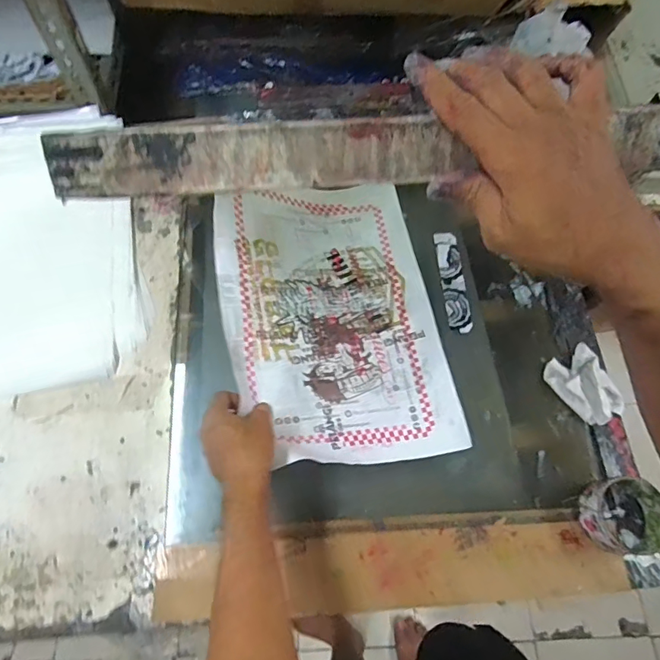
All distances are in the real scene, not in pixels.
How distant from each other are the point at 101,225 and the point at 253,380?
1.386 feet

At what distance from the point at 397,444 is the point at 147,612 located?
0.335m

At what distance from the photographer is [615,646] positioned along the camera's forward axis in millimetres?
1165

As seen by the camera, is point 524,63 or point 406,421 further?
point 406,421

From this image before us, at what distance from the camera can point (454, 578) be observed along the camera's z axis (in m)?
0.528

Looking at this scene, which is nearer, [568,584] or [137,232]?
[568,584]

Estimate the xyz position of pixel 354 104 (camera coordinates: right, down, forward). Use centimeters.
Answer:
(3.5, -33.0, 68.5)

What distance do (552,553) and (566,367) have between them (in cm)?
22.8

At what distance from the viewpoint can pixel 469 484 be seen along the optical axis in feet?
1.907

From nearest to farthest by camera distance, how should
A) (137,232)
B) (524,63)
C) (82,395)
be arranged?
(524,63) < (82,395) < (137,232)

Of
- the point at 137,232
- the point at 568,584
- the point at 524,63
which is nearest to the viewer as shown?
the point at 524,63

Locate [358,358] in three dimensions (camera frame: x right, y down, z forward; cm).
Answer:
(3.7, 3.8, 61.9)

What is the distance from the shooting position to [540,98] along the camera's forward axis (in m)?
0.268

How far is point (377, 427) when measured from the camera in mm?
582

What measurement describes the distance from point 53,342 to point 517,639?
4.097 ft

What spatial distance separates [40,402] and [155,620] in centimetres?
29.7

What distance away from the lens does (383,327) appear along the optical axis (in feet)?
2.108

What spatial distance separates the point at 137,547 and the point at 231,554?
0.674 ft

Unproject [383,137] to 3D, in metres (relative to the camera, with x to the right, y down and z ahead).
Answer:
(0.033, -0.117, 0.286)

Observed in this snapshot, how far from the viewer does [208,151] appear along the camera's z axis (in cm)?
28.2

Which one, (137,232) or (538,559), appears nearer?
(538,559)

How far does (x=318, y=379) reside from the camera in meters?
0.595

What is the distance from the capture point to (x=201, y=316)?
2.137 ft
